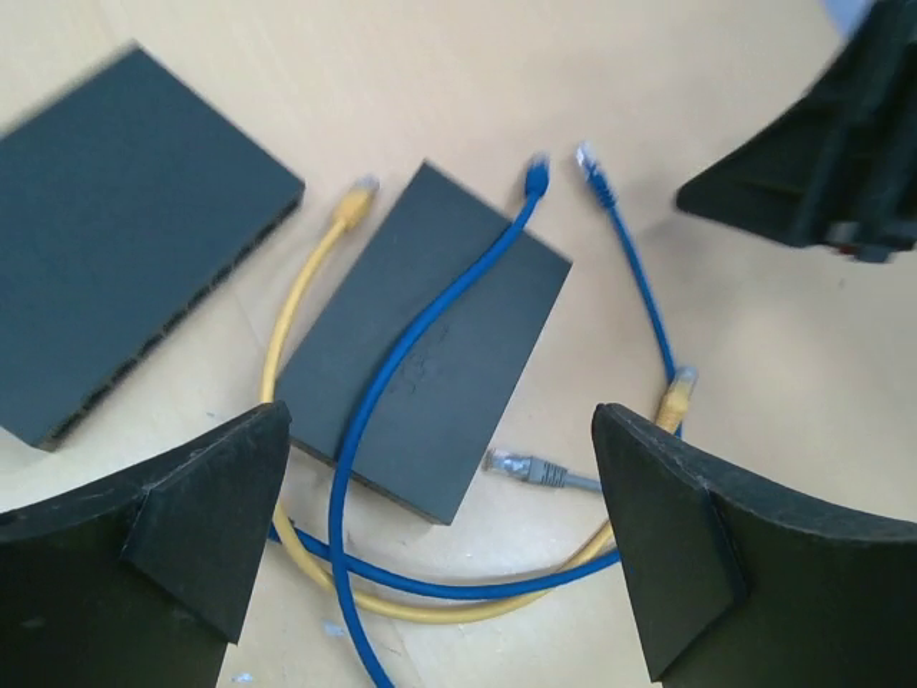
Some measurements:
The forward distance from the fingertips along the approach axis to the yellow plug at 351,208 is 15.4 cm.
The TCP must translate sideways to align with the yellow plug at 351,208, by 5.0 cm to the left.
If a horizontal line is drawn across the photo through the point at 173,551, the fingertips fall above it.
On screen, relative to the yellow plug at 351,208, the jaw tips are lower.
